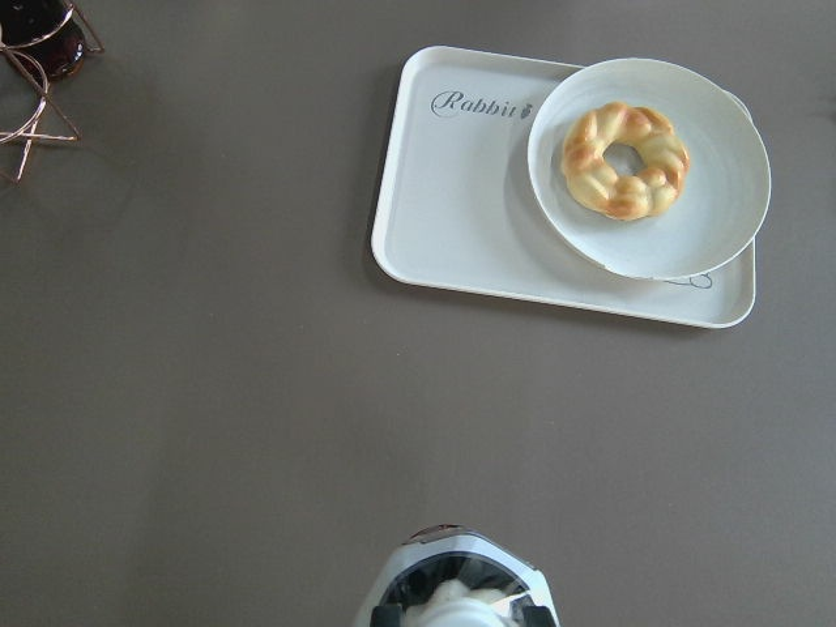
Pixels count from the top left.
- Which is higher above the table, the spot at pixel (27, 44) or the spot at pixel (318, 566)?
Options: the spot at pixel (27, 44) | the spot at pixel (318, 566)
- the spot at pixel (27, 44)
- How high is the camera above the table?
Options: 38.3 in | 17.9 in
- 17.9 in
